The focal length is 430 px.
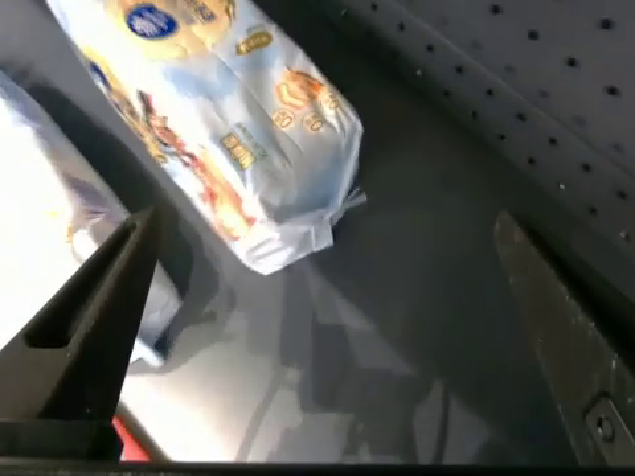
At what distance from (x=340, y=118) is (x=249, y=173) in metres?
0.053

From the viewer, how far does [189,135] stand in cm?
20.1

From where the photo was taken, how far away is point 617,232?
27.7cm

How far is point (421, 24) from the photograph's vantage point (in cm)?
28.8

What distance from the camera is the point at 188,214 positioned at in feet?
0.900

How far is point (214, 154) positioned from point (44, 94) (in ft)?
0.699

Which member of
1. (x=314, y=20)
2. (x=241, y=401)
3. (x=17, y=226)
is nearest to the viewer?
(x=17, y=226)

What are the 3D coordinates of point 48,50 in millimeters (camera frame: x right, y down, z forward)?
(-214, -149, 330)

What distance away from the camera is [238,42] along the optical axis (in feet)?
0.716

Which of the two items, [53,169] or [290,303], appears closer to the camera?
[53,169]

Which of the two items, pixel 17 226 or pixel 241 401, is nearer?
pixel 17 226

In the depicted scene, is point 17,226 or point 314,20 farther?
point 314,20

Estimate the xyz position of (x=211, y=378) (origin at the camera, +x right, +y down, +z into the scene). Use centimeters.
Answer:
(-6.0, 7.9, 23.8)

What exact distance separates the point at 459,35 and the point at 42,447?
29.3cm

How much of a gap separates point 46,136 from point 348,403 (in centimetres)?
20.7

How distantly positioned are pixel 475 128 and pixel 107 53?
0.767ft

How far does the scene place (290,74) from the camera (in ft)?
0.702

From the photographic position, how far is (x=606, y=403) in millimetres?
85

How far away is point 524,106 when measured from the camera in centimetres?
27.1

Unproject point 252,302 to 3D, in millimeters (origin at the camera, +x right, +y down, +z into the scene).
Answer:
(-39, 38, 254)

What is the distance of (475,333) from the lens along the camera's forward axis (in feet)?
0.862

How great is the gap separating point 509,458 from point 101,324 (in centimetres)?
23.7

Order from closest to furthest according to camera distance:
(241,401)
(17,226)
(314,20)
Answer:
(17,226) < (241,401) < (314,20)
